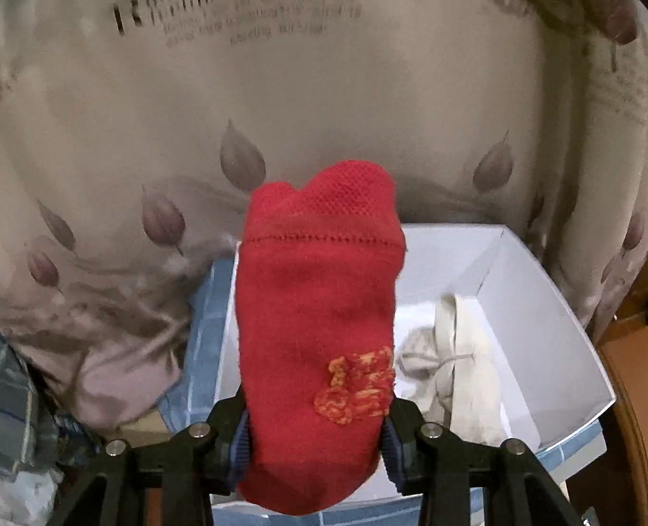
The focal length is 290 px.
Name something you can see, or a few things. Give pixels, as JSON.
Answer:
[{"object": "leaf-patterned fabric", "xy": [244, 22]}]

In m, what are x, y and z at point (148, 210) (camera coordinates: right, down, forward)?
(-0.232, -0.077, 0.336)

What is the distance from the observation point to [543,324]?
23.2cm

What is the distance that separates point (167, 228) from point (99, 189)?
11.8 cm

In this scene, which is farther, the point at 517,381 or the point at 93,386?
the point at 93,386

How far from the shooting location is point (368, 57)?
0.716 feet

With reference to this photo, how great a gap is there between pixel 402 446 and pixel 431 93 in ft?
0.964

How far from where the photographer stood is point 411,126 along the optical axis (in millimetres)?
271

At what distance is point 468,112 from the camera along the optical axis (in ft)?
0.825

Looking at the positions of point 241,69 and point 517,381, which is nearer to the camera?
point 241,69

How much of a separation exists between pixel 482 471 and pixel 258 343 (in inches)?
2.93

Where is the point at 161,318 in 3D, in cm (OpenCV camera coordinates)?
(-30.6, 9.7, 47.8)

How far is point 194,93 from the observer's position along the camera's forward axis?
0.768 feet

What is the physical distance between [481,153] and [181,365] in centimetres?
60.1

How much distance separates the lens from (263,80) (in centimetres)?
23.4

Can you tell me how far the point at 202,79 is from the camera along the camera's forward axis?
8.82 inches

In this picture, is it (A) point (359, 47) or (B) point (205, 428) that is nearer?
(B) point (205, 428)

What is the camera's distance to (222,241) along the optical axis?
419 millimetres
